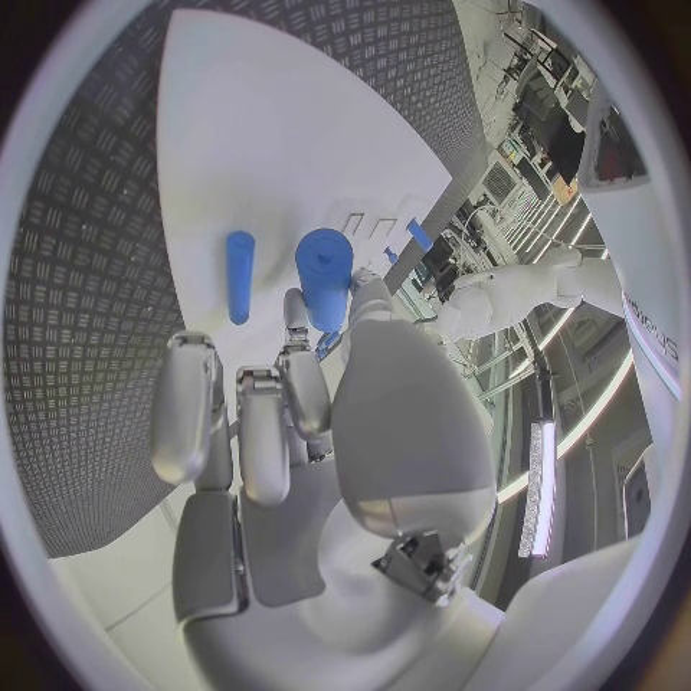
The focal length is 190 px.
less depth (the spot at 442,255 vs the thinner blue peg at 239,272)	The thinner blue peg at 239,272
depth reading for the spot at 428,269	1716 mm
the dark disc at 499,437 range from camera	Not in this picture
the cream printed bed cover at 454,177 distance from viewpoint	Not in the image
